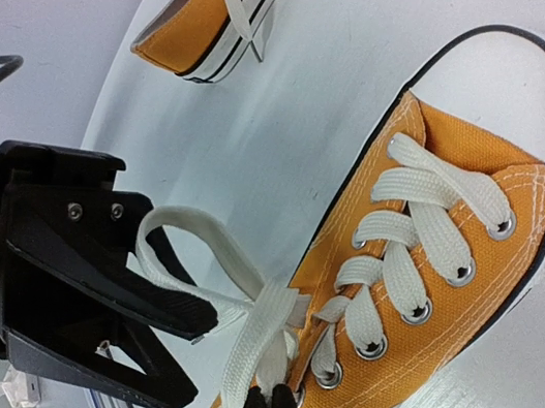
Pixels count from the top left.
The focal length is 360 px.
(1) Need depth of pixel [129, 404] from the camera. Answer in inches. Just the number.
Solution: 12.1
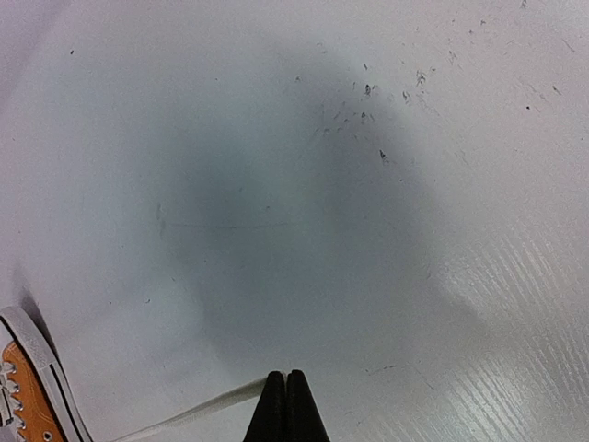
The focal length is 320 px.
(2) Need depth of pixel [233, 95] from the camera. Answer in inches. Just the number.
Solution: 6.5
